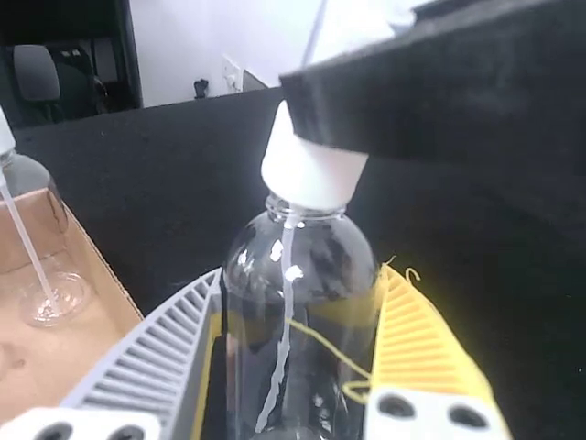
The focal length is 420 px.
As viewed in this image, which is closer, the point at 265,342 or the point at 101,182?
the point at 265,342

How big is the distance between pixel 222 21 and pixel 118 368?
1612 mm

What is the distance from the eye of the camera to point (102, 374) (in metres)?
0.09

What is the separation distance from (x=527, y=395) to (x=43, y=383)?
0.28m

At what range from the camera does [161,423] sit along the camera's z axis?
7.5 centimetres

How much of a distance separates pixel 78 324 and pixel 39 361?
0.089 feet

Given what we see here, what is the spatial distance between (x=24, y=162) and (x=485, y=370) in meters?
0.28

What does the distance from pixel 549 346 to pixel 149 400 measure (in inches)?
11.66

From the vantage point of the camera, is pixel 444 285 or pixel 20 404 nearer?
pixel 20 404

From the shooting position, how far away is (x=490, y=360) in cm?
27.2

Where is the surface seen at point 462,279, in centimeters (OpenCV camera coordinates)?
(14.3, 5.0, 33.3)

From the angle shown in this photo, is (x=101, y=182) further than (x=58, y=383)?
Yes

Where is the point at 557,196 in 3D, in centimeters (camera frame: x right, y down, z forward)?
(29.2, -2.0, 44.7)

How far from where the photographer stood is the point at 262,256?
0.10m

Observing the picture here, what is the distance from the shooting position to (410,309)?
0.344 feet

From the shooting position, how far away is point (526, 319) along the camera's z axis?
304mm

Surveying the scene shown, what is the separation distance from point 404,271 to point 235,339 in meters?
0.25

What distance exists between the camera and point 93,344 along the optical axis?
9.50 inches

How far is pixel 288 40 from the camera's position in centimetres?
123.2

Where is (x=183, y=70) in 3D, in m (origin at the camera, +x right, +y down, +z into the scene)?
(-0.410, -0.598, 1.724)

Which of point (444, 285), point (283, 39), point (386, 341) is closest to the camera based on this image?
point (386, 341)

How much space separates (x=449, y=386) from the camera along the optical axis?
8.2cm

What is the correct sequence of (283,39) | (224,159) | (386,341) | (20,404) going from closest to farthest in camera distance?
(386,341), (20,404), (224,159), (283,39)
